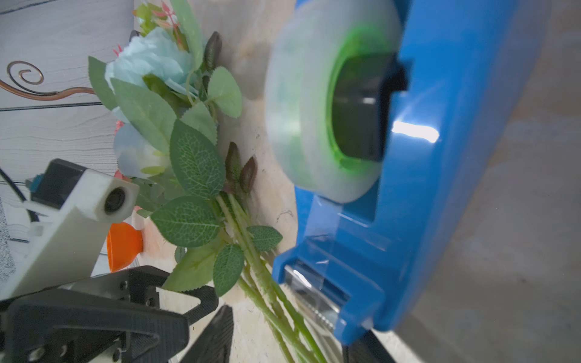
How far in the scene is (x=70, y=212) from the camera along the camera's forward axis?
13.7 cm

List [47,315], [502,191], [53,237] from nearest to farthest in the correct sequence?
[502,191]
[47,315]
[53,237]

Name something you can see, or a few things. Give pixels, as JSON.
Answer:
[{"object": "pale roll", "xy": [302, 110]}, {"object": "blue dispenser", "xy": [440, 188]}, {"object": "stems", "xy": [267, 282]}]

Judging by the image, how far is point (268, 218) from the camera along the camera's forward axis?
152 millimetres

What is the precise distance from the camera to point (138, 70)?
148 mm

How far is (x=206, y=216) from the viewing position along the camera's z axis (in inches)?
5.41

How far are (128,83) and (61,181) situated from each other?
0.262 feet

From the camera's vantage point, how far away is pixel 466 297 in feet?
0.238

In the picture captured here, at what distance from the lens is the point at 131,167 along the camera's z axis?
6.59 inches

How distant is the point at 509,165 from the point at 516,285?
35 mm

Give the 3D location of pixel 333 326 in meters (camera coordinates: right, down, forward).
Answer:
(0.014, 0.040, 0.063)

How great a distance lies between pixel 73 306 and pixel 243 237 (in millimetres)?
97

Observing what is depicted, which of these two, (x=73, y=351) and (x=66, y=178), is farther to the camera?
(x=66, y=178)

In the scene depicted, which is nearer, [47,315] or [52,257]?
[47,315]

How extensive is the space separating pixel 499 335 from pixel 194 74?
0.215 metres

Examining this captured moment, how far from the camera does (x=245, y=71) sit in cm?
16.2

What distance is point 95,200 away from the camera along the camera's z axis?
140mm

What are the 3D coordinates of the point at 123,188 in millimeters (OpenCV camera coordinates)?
(-125, 1, 155)
